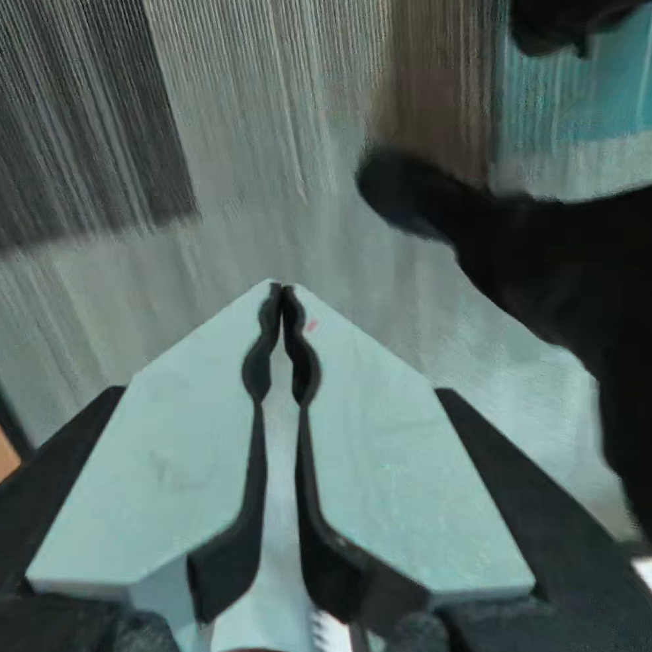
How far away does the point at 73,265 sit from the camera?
0.85 meters

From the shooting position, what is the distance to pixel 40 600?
59 millimetres

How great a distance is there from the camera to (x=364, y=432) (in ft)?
0.28

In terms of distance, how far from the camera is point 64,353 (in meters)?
0.92

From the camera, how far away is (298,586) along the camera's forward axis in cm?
130.4

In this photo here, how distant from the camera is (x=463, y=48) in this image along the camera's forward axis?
0.77 m

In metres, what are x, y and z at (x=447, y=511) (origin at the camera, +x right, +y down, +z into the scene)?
(0.016, 0.026, 0.075)

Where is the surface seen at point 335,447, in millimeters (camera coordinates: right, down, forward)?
(1, 19, 84)

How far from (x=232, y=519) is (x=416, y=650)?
27 mm

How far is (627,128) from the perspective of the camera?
2.807ft

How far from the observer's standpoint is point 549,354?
1.04 metres

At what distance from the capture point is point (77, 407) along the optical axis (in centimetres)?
98.0

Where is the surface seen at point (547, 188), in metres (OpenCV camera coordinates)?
(0.344, -0.215, 0.885)
